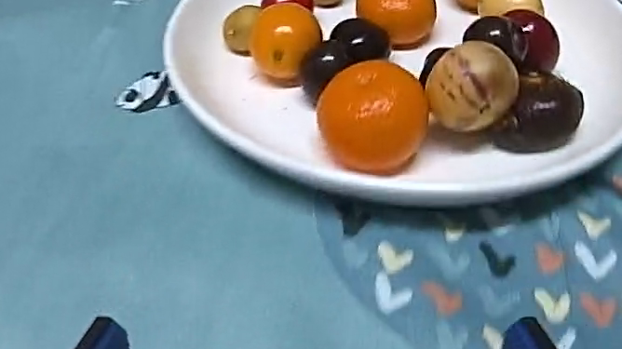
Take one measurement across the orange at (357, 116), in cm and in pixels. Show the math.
Real size ≈ 4.5 cm
Opposite edges: (317, 116), (427, 116)
Apparent size = 427 − 317 = 110 px
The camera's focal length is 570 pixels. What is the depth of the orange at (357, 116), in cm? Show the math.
Distance from the camera = focal length × real size / apparent size = 570 × 4.5 / 110 = 23.3 cm
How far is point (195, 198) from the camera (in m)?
0.245
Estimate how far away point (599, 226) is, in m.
0.222
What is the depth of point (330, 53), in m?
0.263
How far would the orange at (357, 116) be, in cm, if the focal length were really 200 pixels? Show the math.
Distance from the camera = focal length × real size / apparent size = 200 × 4.5 / 110 = 8.2 cm
